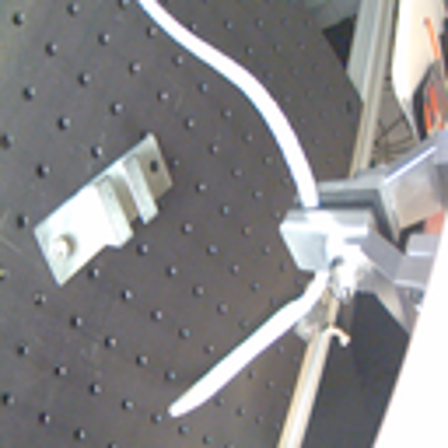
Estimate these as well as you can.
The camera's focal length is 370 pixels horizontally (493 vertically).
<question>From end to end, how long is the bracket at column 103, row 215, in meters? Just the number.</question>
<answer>0.088</answer>
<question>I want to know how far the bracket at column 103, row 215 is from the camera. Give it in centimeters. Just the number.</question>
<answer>19.9</answer>
